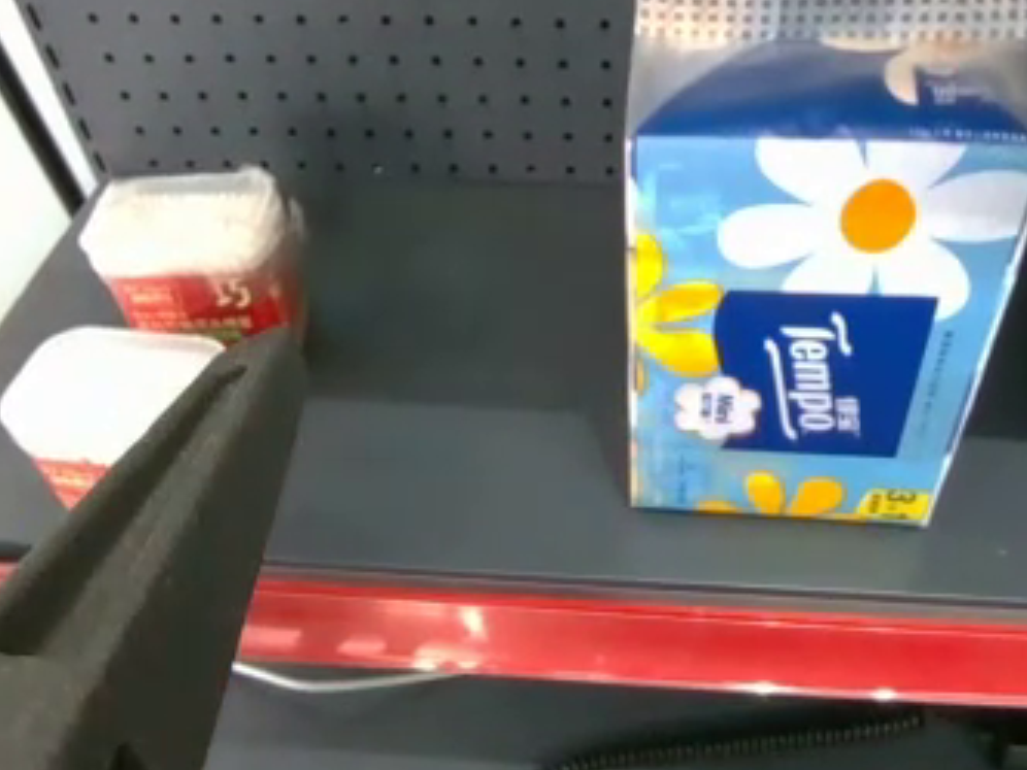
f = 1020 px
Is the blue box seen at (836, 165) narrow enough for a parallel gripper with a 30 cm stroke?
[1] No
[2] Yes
2
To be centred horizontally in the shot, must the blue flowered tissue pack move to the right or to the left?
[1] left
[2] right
1
